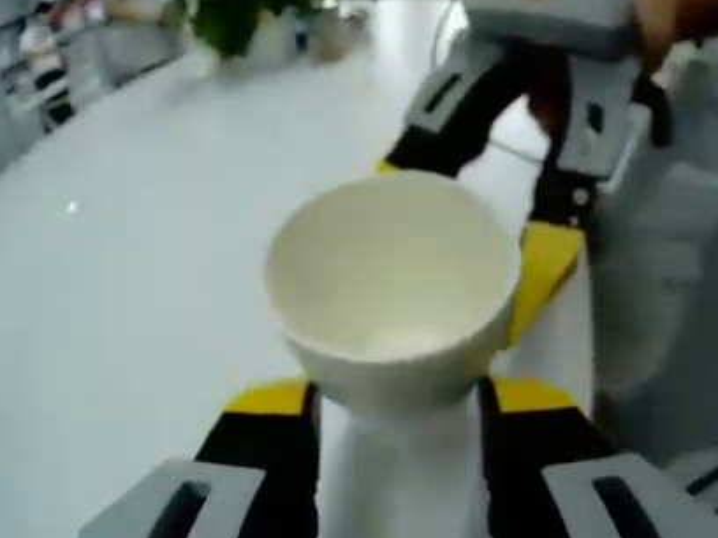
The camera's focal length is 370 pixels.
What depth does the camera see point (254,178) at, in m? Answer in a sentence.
The range from the camera to point (254,178) is 0.360 metres.
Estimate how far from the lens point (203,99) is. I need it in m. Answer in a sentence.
The z-distance from the camera to point (203,99) is 0.605 metres.
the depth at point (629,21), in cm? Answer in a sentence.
From the viewpoint of this photo, point (629,21) is 9.5 centimetres away.
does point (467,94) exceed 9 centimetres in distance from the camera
yes
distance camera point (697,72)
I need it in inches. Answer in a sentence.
Seen from the camera, point (697,72) lies at a depth of 6.1 inches.
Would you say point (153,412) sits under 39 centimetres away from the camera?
yes
